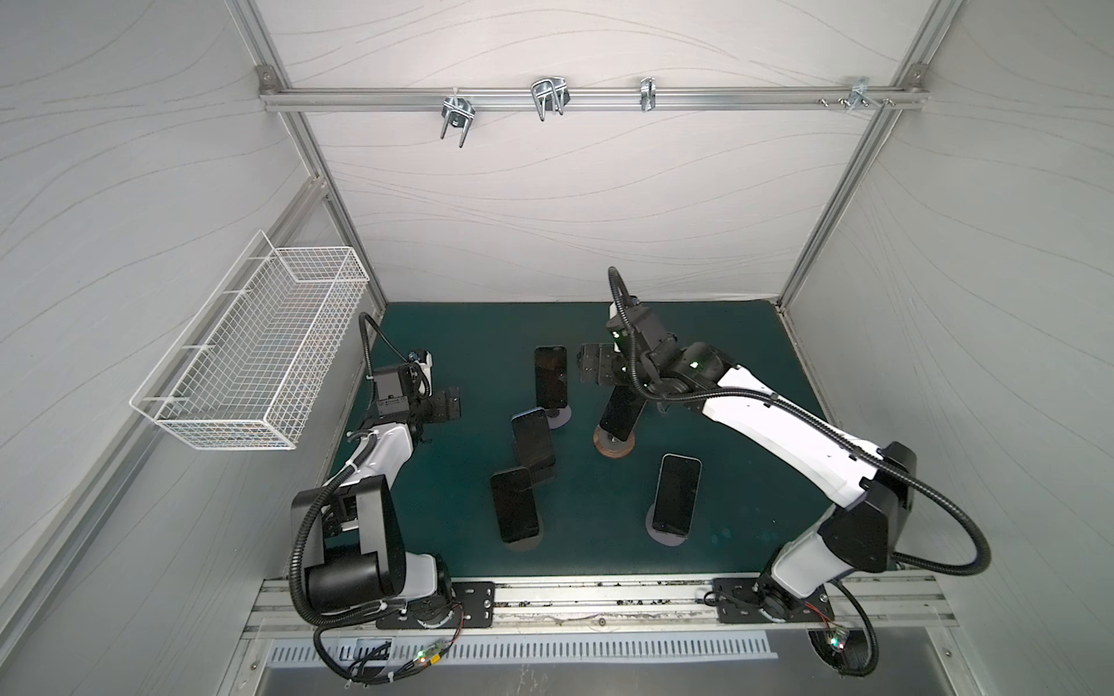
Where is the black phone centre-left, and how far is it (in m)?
(532, 434), 0.822 m
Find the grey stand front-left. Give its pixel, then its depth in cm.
(523, 546), 80.7 cm
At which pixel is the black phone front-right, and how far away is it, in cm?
(672, 503), 79.2 cm
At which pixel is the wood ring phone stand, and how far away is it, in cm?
(609, 446), 95.0 cm
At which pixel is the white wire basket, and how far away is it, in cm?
(255, 362), 70.4 cm
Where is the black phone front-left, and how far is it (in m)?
(512, 492), 0.750 m
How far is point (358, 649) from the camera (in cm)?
73.2
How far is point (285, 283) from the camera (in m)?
0.802
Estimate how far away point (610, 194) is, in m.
1.012
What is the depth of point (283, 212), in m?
0.849
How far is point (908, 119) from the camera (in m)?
0.853
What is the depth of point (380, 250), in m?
1.124
